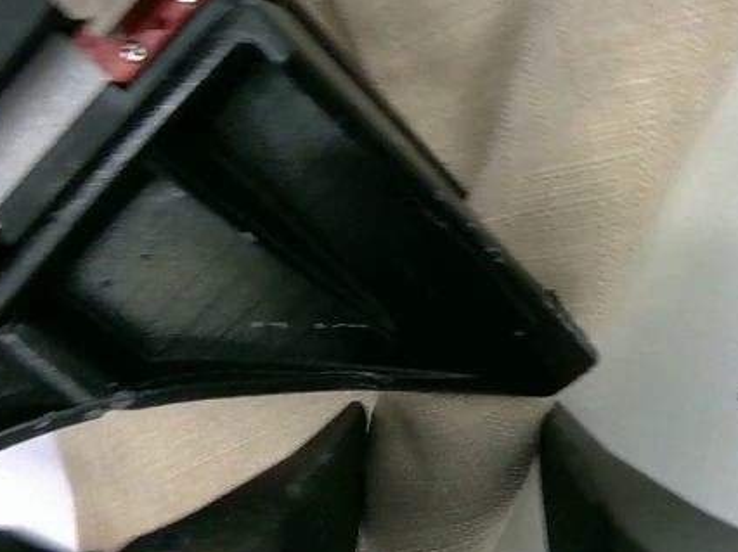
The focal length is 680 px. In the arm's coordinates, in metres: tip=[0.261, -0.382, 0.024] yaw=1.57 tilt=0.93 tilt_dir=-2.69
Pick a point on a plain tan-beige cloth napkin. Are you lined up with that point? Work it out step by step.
Plain tan-beige cloth napkin: at (555, 49)
Where the gripper would land if it went straight down: (447, 414)
Gap right in the image ≈ 0.024 m
Gap up in the image ≈ 0.075 m
Image right, in the arm's axes = (cos(yaw), sin(yaw)) = (cos(1.57), sin(1.57)) = (0.001, 1.000)
Image up, in the arm's axes = (-sin(yaw), cos(yaw)) = (-1.000, 0.001)
Move = gap right · image right + gap up · image up = 0.024 · (0.001, 1.000) + 0.075 · (-1.000, 0.001) = (-0.075, 0.024) m
Goal = tip + move = (0.261, -0.382) + (-0.075, 0.024) = (0.186, -0.358) m
Distance to move = √((-0.075)² + 0.024²) = 0.079 m
Lined up (within 0.02 m)? 0.079 ≥ 0.02, so no
